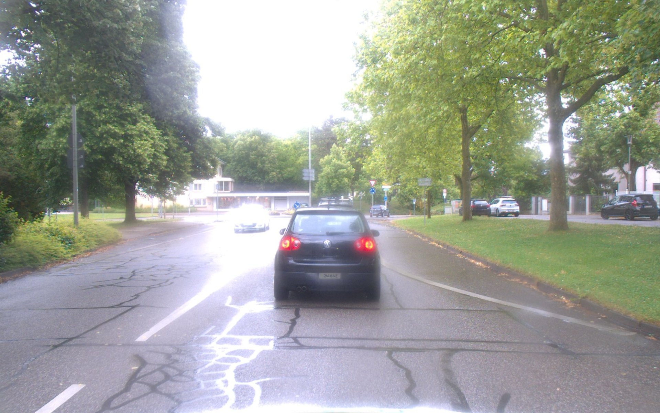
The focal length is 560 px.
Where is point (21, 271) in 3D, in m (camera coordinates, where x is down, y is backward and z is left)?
(1.57, -13.42, 7.60)

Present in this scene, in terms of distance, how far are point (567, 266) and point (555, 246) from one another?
14.3 ft

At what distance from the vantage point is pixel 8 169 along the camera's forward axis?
40.9 meters

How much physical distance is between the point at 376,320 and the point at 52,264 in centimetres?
1137

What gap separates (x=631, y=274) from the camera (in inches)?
414

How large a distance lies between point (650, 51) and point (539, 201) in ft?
167

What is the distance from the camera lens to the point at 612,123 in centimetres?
4025

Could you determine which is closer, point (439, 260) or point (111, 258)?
point (439, 260)

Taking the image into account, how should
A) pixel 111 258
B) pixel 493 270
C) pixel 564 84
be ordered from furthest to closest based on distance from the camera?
pixel 564 84, pixel 111 258, pixel 493 270

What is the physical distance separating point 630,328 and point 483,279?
494cm

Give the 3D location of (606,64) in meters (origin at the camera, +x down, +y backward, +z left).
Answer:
(-1.99, -8.39, -4.10)

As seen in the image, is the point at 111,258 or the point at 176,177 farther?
the point at 176,177

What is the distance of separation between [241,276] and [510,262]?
22.0ft

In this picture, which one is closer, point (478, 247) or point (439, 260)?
point (439, 260)

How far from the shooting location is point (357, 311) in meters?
8.14

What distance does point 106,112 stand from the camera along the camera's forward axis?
32.4m

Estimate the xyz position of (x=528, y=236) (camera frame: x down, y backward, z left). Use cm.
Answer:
(117, -2016, -703)

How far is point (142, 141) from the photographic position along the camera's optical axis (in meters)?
34.1

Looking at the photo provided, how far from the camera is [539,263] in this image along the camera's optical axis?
13.2 metres

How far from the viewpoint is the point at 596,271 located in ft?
37.4

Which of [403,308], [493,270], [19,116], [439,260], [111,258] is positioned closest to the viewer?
[403,308]

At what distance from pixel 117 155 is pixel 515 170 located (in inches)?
1626

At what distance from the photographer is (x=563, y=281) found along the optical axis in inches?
411
